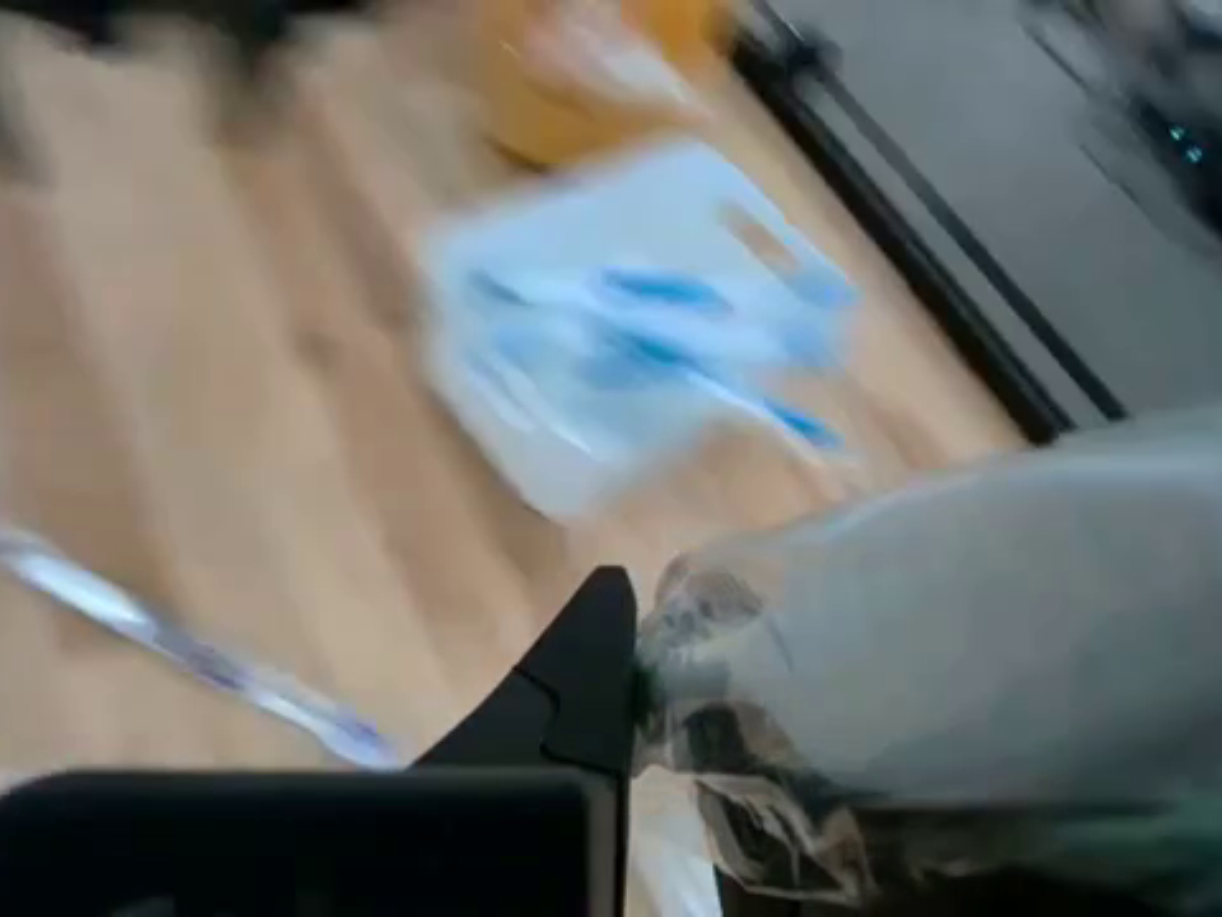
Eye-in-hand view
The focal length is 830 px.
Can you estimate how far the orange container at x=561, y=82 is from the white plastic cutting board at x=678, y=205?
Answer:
96 millimeters
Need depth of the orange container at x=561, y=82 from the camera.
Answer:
468 millimeters
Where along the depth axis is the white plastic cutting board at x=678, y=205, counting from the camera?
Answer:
471 millimeters
